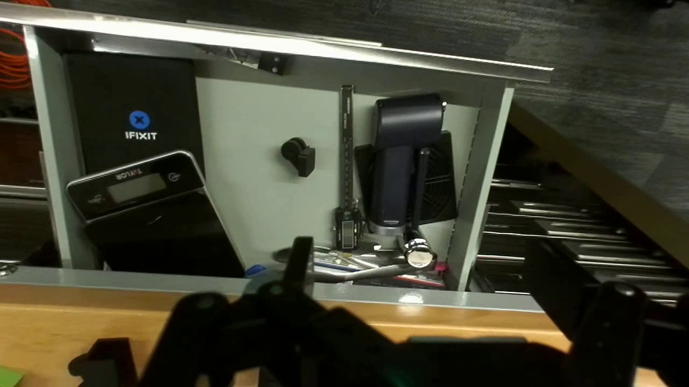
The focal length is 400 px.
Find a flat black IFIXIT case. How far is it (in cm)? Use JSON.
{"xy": [128, 78], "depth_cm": 43.4}
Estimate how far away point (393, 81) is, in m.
0.487
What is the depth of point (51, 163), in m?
0.440
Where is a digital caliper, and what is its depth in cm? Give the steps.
Position in the image: (347, 145)
Endpoints: (349, 85), (349, 250)
Apparent size = 250 − 85 = 165 px
Physical size ≈ 22.1 cm
Distance = focal length × physical size / apparent size = 400 × 22.1 / 165 = 53.6 cm
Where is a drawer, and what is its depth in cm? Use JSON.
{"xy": [486, 183], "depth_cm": 48.3}
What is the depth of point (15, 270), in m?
0.446
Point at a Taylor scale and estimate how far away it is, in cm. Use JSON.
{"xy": [162, 226], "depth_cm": 48.8}
